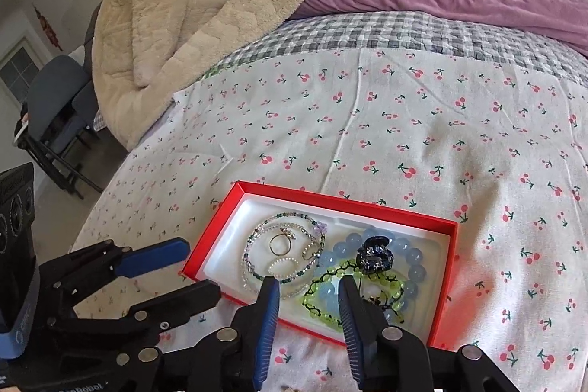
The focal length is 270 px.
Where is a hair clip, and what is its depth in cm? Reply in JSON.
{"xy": [375, 254], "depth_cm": 16.0}
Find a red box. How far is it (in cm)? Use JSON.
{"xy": [442, 288], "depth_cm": 13.6}
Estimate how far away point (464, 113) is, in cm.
25.0
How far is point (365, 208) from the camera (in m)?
0.18
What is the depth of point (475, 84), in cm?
24.4
